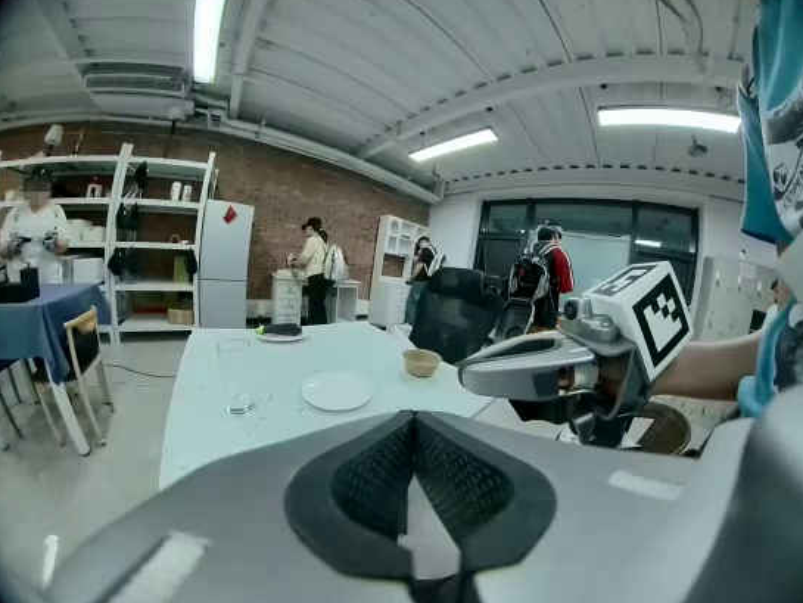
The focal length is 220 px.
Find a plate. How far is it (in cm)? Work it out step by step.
Pixel: (336, 392)
Edge pixels: (302, 391), (372, 391)
Span in pixels = 372 - 302 = 70 px
Actual span ≈ 15.2 cm
Depth = focal length * actual span / span in pixels = 220 * 15.2 / 70 = 47.8 cm
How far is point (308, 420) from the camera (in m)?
0.35
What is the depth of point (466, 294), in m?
1.14
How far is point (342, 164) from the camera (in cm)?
289.1
